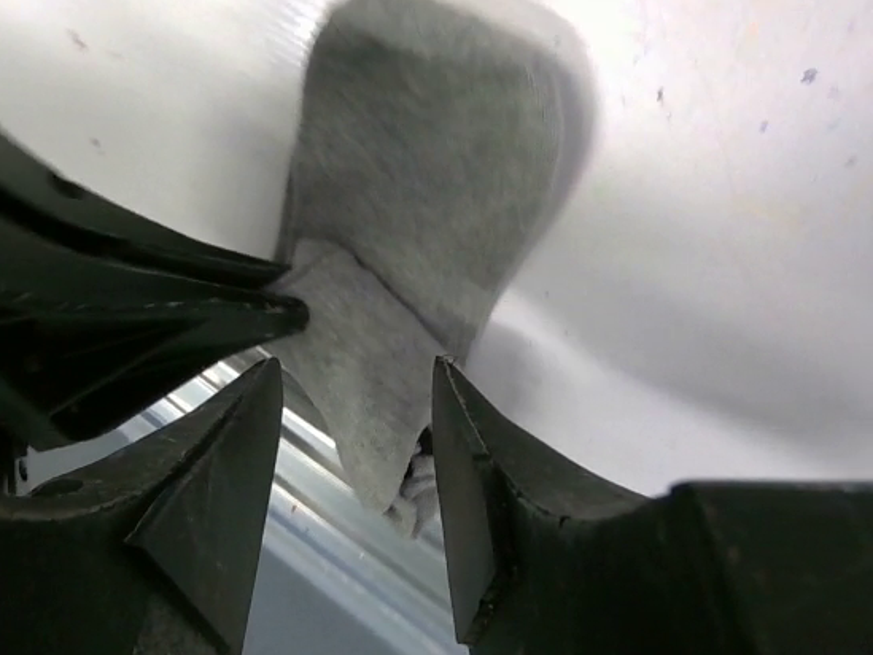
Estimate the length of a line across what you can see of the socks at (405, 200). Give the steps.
True size: about 12.8 cm
Edge pixels: (320, 412), (479, 18)
Size in the image = sqrt((479 - 320)^2 + (412 - 18)^2) = 425 px
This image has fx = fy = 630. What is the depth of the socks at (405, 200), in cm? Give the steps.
Distance = focal length * true size / size in the image = 630 * 12.8 / 425 = 19.0 cm
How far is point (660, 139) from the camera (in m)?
0.158
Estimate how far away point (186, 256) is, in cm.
17.2
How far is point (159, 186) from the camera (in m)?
0.255
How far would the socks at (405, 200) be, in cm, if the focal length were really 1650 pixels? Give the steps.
Distance = focal length * true size / size in the image = 1650 * 12.8 / 425 = 49.7 cm
